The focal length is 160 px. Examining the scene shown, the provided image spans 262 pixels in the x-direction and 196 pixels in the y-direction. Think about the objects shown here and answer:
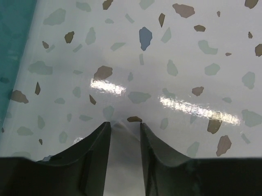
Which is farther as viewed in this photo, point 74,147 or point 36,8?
point 36,8

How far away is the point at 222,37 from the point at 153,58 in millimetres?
66

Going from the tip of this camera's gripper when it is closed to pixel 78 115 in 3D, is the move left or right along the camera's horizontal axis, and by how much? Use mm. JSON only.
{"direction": "left", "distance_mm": 46}

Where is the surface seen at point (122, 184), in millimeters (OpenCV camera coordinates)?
(-11, 84, 156)

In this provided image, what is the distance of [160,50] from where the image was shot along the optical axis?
0.490 feet

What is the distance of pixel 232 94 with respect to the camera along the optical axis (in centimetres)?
14.6

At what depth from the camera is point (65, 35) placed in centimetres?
15.5

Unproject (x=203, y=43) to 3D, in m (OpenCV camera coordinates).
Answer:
(0.065, -0.052, 0.146)

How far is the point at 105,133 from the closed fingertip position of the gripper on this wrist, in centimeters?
3.4

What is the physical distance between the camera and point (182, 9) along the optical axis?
14.6cm

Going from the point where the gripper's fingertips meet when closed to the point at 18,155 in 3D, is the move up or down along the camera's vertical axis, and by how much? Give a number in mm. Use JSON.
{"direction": "down", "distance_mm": 33}

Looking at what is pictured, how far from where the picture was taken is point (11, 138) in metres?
0.163

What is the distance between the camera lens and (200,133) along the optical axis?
0.149 m

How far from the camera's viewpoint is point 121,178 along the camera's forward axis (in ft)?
0.512

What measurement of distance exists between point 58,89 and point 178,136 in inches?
4.93

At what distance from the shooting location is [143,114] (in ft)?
0.500

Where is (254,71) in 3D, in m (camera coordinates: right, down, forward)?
(0.111, -0.026, 0.144)

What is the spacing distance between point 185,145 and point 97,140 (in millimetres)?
90

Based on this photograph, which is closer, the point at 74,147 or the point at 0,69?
the point at 74,147

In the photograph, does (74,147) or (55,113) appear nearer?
(74,147)

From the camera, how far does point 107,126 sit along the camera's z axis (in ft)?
0.425

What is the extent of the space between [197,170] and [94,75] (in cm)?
13.7

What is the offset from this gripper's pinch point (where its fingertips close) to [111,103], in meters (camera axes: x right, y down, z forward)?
(-0.013, -0.020, 0.006)

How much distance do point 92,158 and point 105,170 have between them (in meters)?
0.045

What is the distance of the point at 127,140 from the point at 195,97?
0.076m
